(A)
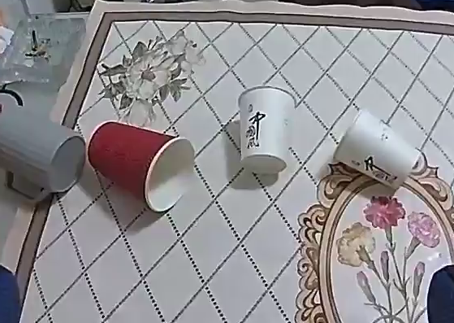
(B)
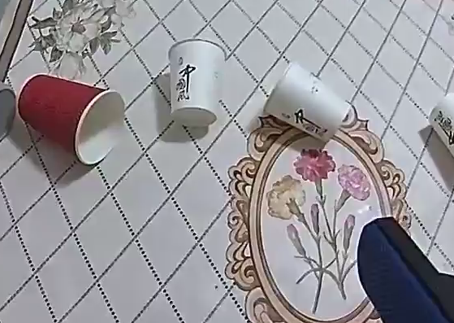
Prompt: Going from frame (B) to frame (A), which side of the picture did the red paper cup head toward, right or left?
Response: Right

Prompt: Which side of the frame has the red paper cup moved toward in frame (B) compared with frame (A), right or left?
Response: Left

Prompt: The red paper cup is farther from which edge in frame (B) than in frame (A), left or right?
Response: Right

